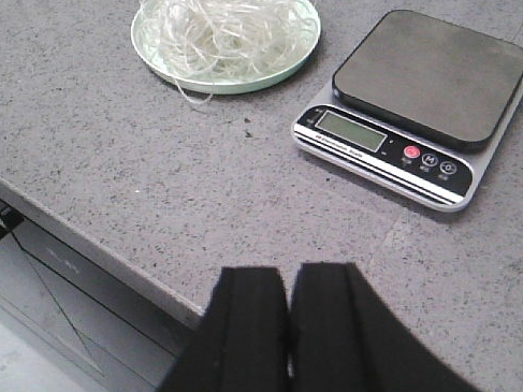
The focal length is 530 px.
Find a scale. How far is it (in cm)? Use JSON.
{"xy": [412, 115], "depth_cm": 41.4}
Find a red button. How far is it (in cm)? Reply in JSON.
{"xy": [412, 151], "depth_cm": 40.6}
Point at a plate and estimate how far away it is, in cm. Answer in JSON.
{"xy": [219, 87], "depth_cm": 46.3}
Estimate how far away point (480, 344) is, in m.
0.33
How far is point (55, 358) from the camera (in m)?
1.17
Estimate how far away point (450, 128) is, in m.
0.41
